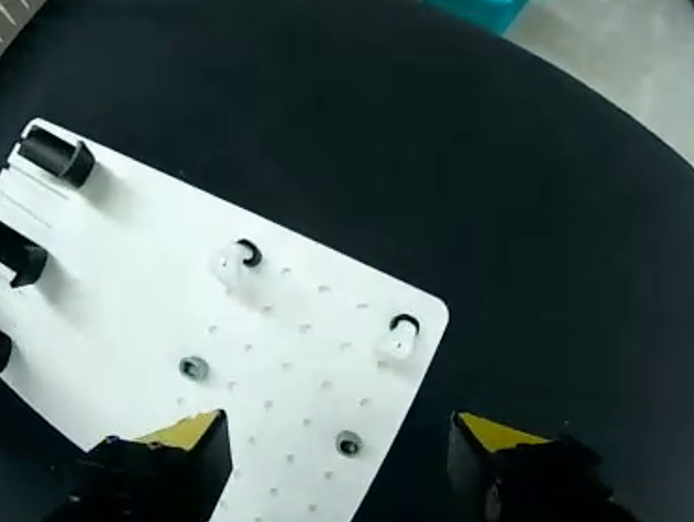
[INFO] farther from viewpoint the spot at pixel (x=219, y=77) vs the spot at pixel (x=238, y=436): spot at pixel (x=219, y=77)
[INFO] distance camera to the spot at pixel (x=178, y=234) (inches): 7.4
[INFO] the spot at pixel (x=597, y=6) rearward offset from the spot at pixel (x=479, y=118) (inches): 40.4
